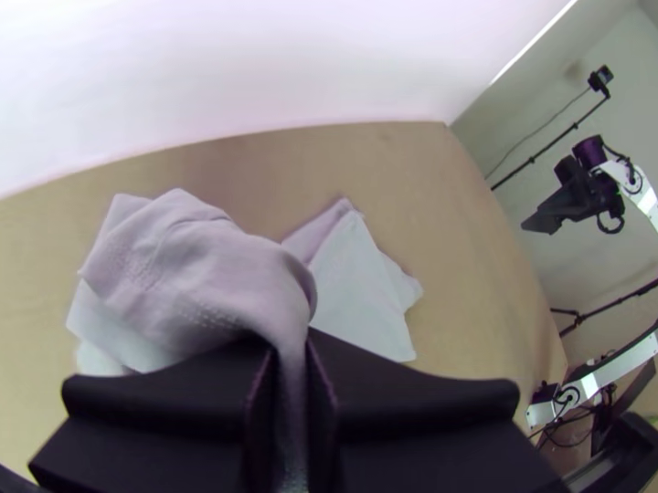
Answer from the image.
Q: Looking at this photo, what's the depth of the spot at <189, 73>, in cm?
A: I'd say 28.1 centimetres.
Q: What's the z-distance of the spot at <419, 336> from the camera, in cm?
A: Depth: 41.2 centimetres.
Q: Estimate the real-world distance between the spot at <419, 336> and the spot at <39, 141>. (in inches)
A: It's about 20.6 inches.
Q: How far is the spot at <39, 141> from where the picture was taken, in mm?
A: Depth: 207 millimetres.
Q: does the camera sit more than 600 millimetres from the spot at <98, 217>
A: No.
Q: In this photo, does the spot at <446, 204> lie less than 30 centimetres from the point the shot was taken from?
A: No.
